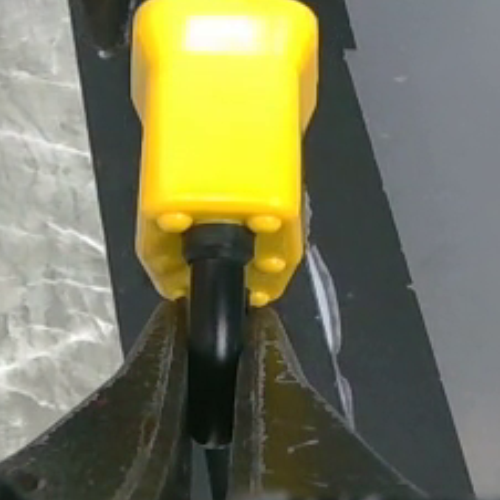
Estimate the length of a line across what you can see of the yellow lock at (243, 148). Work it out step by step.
Physical span ≈ 2.2 cm
Opposite edges: (142, 148), (299, 148)
Apparent span = 299 - 142 = 157 px
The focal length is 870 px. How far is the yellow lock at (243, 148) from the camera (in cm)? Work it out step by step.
Distance from the camera = focal length * physical span / apparent span = 870 * 2.2 / 157 = 12.2 cm
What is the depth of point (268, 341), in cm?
12.4
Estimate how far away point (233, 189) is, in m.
0.117
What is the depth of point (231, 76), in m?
0.123
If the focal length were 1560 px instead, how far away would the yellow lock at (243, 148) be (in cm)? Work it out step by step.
Distance from the camera = focal length * physical span / apparent span = 1560 * 2.2 / 157 = 21.9 cm
